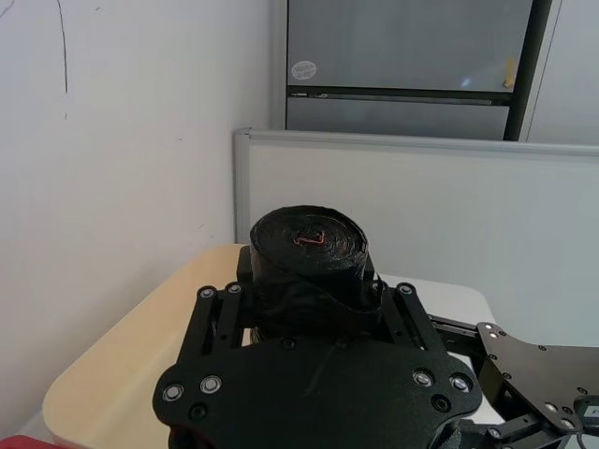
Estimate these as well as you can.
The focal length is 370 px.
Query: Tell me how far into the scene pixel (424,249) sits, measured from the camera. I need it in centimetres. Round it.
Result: Close to 85 cm.
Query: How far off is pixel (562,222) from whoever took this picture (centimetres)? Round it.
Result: Its depth is about 79 cm.
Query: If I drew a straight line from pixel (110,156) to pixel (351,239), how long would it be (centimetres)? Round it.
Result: Close to 40 cm.
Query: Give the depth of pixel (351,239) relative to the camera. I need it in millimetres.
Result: The depth is 155 mm.
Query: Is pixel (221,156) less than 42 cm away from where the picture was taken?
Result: no
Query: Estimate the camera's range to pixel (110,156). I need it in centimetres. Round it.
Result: 45 cm, roughly.
